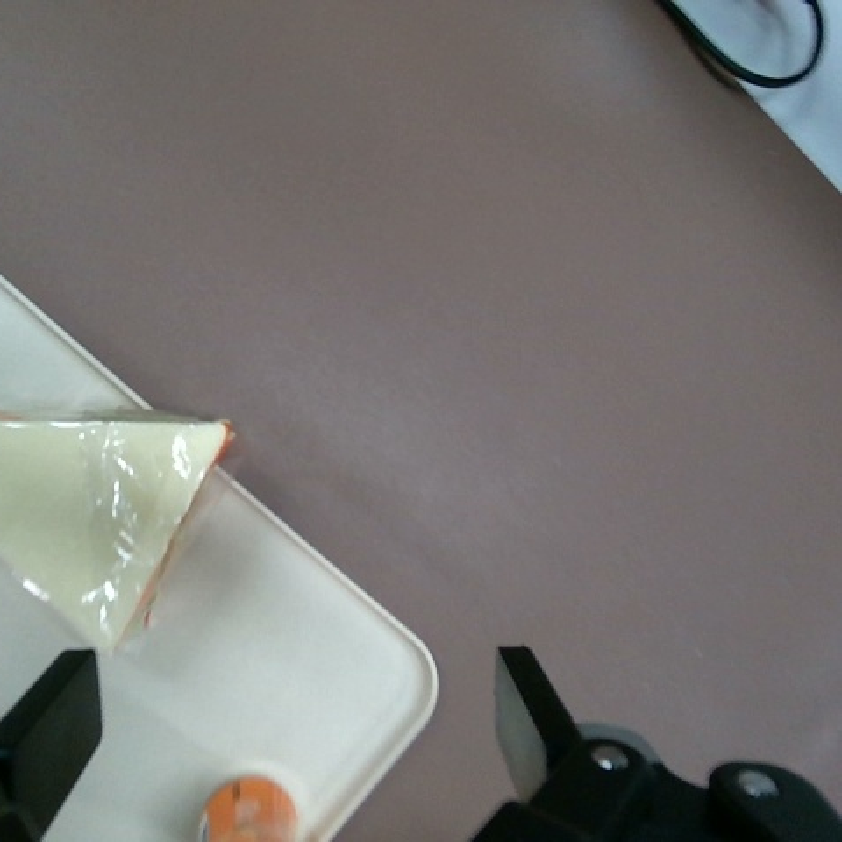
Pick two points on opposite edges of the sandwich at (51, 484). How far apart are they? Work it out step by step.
Real span ≈ 8.9 cm
Opposite edges: (51, 413), (51, 606)
Apparent span = 606 − 413 = 193 px
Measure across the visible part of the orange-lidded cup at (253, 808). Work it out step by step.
Real span ≈ 4.6 cm
Opposite edges: (206, 808), (295, 808)
Apparent span = 295 − 206 = 89 px
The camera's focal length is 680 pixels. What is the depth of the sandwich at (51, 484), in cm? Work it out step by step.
Depth = focal length × real span / apparent span = 680 × 8.9 / 193 = 31.4 cm
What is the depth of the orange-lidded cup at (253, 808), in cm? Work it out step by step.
Depth = focal length × real span / apparent span = 680 × 4.6 / 89 = 35.1 cm
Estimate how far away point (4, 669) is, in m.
0.336
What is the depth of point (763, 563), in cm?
40.7
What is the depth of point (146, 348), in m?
0.353
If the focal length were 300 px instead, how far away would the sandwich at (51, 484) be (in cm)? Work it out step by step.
Depth = focal length × real span / apparent span = 300 × 8.9 / 193 = 13.8 cm
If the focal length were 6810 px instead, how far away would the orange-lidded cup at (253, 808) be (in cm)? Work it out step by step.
Depth = focal length × real span / apparent span = 6810 × 4.6 / 89 = 352.0 cm
